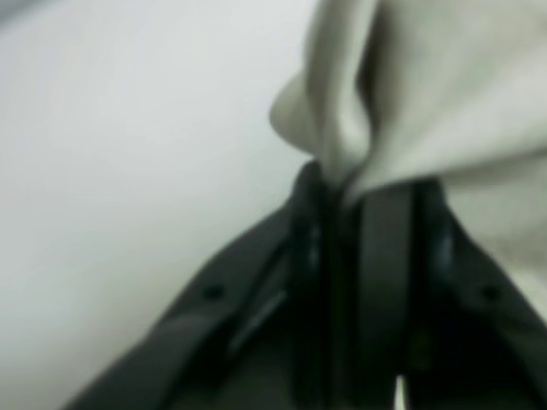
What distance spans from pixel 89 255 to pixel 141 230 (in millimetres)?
39

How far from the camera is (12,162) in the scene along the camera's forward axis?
0.484m

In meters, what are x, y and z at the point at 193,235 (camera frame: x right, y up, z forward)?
(-0.048, -0.020, 0.388)

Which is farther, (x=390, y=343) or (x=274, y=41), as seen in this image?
(x=274, y=41)

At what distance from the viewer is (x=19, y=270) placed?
42.7 cm

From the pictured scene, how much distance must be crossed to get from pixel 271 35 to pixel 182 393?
1.335ft

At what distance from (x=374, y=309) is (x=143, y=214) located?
0.336m

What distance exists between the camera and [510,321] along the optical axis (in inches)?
2.99

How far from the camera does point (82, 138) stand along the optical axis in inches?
18.52

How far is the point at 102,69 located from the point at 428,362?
45.7 cm

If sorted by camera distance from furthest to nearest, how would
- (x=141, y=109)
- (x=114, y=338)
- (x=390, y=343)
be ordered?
(x=141, y=109) > (x=114, y=338) > (x=390, y=343)

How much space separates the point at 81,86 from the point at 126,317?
214mm

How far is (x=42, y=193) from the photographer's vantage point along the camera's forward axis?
1.496 feet

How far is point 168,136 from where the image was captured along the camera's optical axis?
439mm

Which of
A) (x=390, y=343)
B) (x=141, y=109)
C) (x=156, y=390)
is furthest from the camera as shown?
(x=141, y=109)

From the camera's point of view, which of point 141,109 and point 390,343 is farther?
point 141,109

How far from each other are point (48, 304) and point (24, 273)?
0.034m

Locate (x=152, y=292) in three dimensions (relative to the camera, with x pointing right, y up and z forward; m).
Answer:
(-0.072, -0.054, 0.378)

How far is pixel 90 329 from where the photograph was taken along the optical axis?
15.02 inches

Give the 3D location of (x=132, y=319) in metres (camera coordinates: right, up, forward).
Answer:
(-0.083, -0.070, 0.374)

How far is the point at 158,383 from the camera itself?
2.73 inches

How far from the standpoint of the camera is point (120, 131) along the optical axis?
0.459 meters
